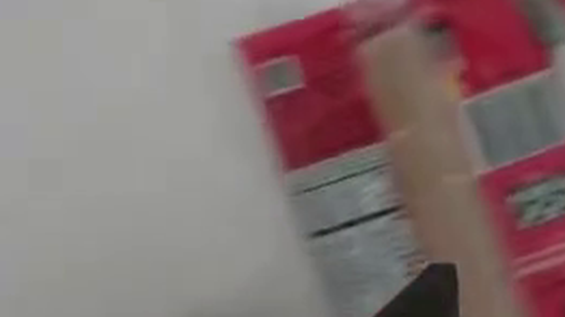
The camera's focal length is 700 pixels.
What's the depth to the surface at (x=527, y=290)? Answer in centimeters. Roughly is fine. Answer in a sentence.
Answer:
In this image, the depth of the surface at (x=527, y=290) is roughly 24 cm.
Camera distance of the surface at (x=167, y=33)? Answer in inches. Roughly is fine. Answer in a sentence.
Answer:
The surface at (x=167, y=33) has a depth from the camera of 11 in.
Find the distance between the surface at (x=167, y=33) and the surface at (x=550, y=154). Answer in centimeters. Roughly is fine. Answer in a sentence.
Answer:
The 3D distance between the surface at (x=167, y=33) and the surface at (x=550, y=154) comes to 15 cm.
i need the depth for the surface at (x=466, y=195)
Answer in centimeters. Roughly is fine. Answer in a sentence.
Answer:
The camera is separated from the surface at (x=466, y=195) by 24 cm.
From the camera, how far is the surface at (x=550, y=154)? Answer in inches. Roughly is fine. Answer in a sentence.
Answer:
The depth of the surface at (x=550, y=154) is 9 in.
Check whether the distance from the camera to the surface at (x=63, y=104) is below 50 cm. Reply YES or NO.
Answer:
YES
